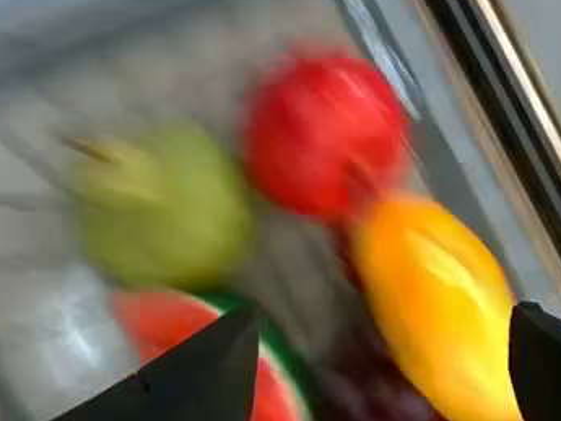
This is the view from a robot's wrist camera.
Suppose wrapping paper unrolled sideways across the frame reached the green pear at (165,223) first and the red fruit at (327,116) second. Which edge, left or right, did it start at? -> Left.
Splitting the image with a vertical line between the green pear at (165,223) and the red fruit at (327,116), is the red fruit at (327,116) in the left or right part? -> Right.
